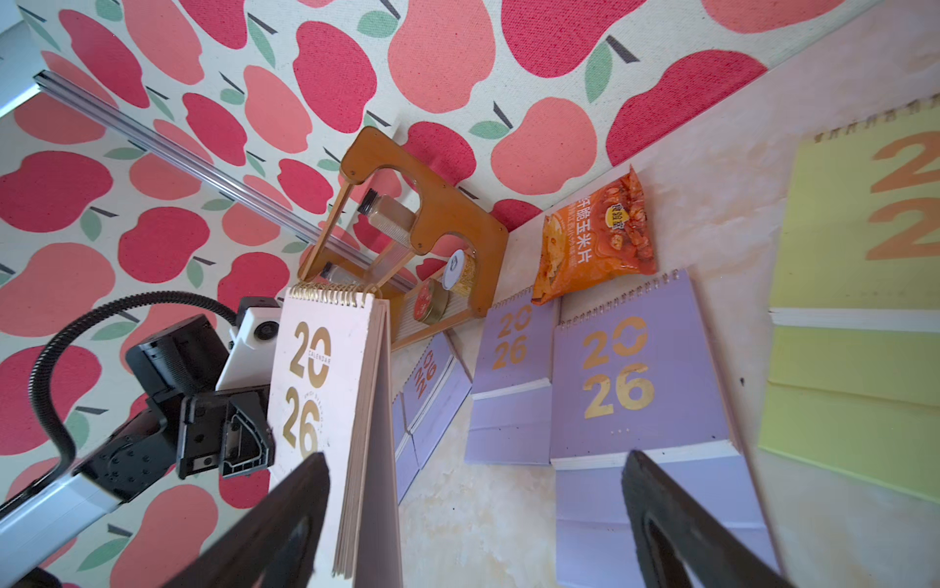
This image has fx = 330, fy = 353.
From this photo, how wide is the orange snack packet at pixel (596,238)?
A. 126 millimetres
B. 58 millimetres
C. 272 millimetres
A
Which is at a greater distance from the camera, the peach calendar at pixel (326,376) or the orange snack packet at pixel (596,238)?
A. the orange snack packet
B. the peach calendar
A
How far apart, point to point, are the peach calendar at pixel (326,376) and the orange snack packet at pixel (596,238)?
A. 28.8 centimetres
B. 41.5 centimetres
A
